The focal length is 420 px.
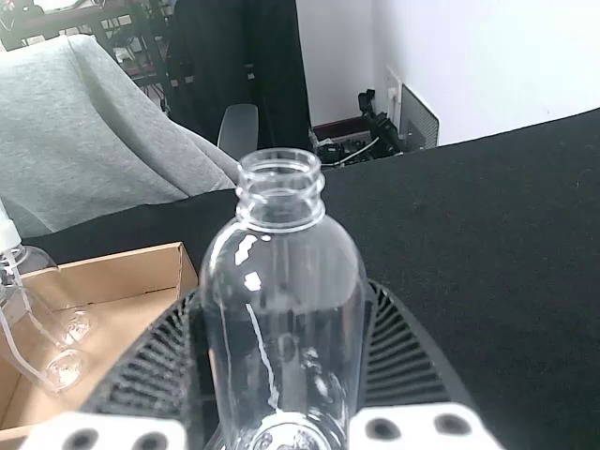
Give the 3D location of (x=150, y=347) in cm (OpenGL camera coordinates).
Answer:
(-3.5, -3.1, -10.3)

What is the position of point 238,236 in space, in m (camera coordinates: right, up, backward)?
(-0.014, -0.004, -0.107)

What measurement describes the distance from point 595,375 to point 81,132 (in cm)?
44.3

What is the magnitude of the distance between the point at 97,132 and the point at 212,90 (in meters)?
0.494

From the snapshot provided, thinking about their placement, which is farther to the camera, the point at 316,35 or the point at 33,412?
the point at 316,35

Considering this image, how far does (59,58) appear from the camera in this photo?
36.7cm

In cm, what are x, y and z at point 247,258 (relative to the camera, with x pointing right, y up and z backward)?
(-1.1, -1.0, -10.4)

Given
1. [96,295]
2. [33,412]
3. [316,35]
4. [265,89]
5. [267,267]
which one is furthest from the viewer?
[316,35]

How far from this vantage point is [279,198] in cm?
10.2

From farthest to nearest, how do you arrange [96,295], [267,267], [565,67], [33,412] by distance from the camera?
1. [565,67]
2. [96,295]
3. [33,412]
4. [267,267]

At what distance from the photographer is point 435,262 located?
1.169 ft

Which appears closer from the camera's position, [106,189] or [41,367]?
[41,367]

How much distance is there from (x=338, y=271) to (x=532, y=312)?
0.263m

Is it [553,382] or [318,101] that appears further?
[318,101]

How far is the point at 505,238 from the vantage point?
359 mm

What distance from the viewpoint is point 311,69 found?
1.344 m

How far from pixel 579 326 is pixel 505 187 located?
0.492 ft

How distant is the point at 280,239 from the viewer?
103 millimetres

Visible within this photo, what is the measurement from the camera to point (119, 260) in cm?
36.7

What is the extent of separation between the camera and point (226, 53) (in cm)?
80.9

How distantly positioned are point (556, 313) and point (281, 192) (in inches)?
11.26

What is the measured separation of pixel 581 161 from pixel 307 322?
1.345ft

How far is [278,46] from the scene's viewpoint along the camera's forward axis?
864 millimetres
